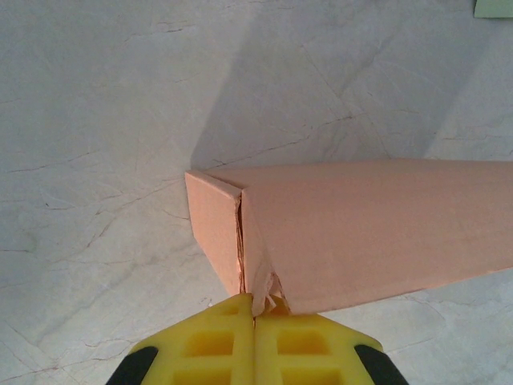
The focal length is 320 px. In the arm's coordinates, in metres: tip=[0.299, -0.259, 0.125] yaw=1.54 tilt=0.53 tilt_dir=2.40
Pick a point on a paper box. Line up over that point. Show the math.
Paper box: at (325, 236)
Going straight down, the gripper lands at: (199, 251)
Gap right in the picture ≈ 0.016 m
Gap up in the picture ≈ 0.024 m
Picture right, in the arm's axes = (cos(yaw), sin(yaw)) = (cos(1.54), sin(1.54)) = (0.031, 1.000)
Picture up, in the arm's axes = (-sin(yaw), cos(yaw)) = (-1.000, 0.031)
Move = gap right × picture right + gap up × picture up = 0.016 × (0.031, 1.000) + 0.024 × (-1.000, 0.031) = (-0.024, 0.017) m
Target = tip + move = (0.299, -0.259) + (-0.024, 0.017) = (0.275, -0.242) m
Distance to move = √((-0.024)² + 0.017²) = 0.029 m
Lined up to begin with (within 0.02 m)? 0.029 ≥ 0.02, so no
